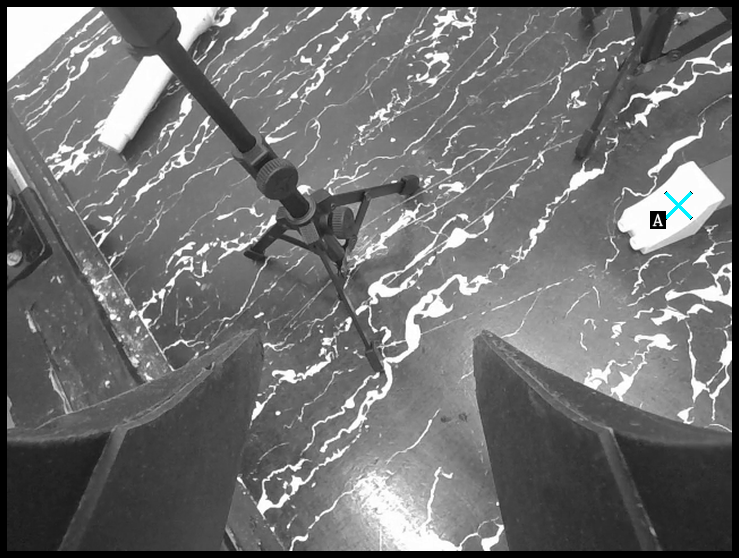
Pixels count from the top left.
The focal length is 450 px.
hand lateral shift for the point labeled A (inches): right: 8.0
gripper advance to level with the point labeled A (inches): 5.7
